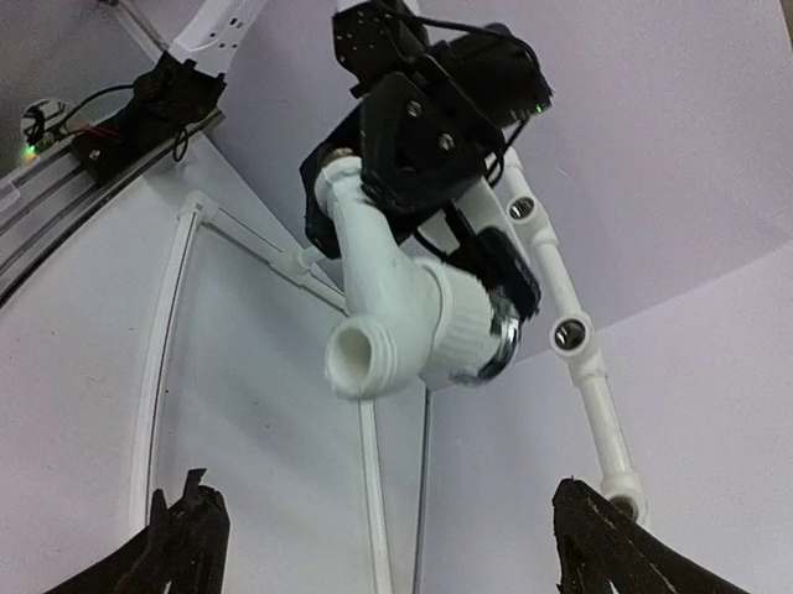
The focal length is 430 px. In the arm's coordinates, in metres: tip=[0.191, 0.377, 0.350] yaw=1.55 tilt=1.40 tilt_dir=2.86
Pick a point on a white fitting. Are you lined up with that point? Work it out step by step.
White fitting: at (416, 309)
Where the gripper would land, going straight down: (33, 529)
Offset right in the image ~ -0.005 m (as if seen from straight overhead; perspective puts the point's pixel right of the landing spot)
Offset up in the image ~ 0.057 m
Image right, in the arm's axes = (cos(yaw), sin(yaw)) = (cos(1.55), sin(1.55)) = (0.021, 1.000)
Image up, in the arm's axes = (-sin(yaw), cos(yaw)) = (-1.000, 0.021)
Move = offset right * image right + offset up * image up = -0.005 * (0.021, 1.000) + 0.057 * (-1.000, 0.021) = (-0.057, -0.004) m
New position = tip + move = (0.191, 0.377) + (-0.057, -0.004) = (0.134, 0.373) m
Distance to move = sqrt((-0.057)**2 + (-0.004)**2) = 0.057 m
Lined up (within 0.02 m)? 0.057 >= 0.02, so no
